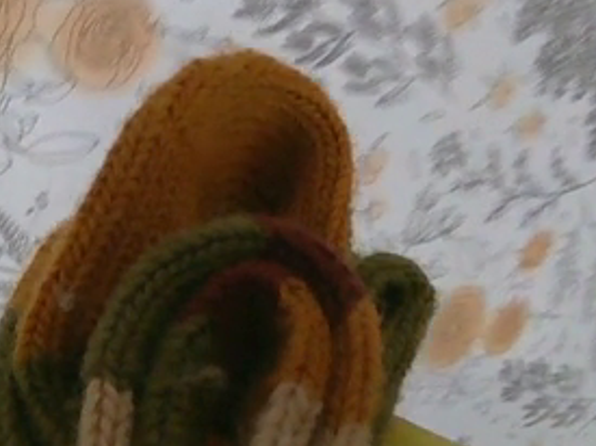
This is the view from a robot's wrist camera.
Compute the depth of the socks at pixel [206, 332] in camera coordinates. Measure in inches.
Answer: approx. 2.9 in
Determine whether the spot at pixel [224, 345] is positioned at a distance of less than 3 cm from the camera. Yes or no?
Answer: no
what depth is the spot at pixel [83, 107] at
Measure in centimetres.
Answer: approx. 21.9 cm
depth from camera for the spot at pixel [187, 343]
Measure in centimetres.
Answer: approx. 7.2 cm
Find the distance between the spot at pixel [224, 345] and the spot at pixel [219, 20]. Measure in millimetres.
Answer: approx. 177 mm
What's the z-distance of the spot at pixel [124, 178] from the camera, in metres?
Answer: approx. 0.078 m
